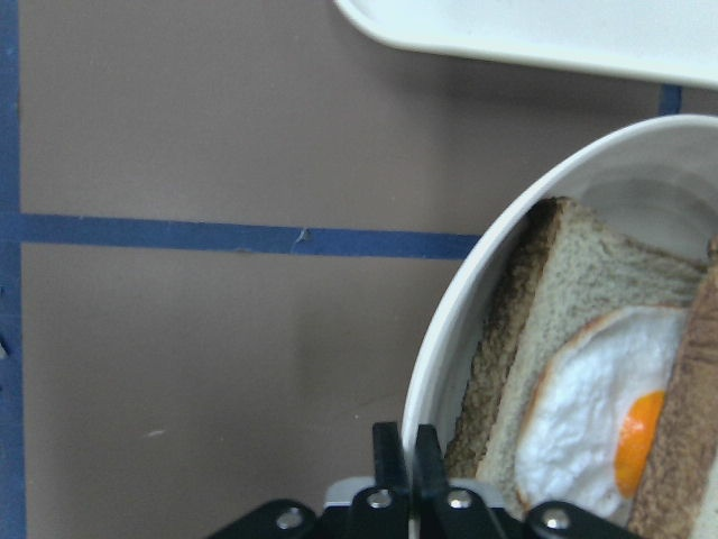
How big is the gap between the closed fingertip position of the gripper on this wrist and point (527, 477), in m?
0.04

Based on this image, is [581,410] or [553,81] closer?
[581,410]

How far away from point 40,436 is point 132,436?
0.03 meters

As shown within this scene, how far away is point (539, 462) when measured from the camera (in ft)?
0.51

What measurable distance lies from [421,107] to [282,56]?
5.2 cm

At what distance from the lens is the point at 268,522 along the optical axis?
0.341ft

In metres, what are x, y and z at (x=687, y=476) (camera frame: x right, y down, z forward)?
(0.091, 0.057, 0.145)

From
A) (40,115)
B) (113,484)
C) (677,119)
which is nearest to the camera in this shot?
(677,119)

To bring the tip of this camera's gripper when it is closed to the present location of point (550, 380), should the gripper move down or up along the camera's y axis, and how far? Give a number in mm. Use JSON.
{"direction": "up", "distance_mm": 26}

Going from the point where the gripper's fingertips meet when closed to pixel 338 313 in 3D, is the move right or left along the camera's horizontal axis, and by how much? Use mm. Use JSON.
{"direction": "left", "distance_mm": 21}

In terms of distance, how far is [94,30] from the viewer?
0.17 metres

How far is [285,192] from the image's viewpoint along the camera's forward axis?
18.6 cm

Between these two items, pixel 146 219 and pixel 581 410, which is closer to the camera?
pixel 581 410

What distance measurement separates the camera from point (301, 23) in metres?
0.18

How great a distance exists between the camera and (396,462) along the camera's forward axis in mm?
134

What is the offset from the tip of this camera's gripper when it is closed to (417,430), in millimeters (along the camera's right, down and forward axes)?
(4, -11, -10)

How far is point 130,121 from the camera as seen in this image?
0.18 metres

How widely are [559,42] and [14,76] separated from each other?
188 mm

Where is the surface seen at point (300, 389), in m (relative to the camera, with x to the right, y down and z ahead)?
(-0.023, 0.045, 0.198)

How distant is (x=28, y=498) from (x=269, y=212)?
137 mm

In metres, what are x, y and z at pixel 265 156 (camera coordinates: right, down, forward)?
(-0.034, -0.041, 0.184)

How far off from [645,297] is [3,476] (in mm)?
228

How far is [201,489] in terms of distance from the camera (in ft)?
0.65

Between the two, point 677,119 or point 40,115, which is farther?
point 40,115

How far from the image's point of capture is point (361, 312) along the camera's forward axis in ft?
0.65

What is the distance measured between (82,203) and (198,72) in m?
0.06

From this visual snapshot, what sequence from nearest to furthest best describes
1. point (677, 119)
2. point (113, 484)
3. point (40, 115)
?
point (677, 119) → point (40, 115) → point (113, 484)
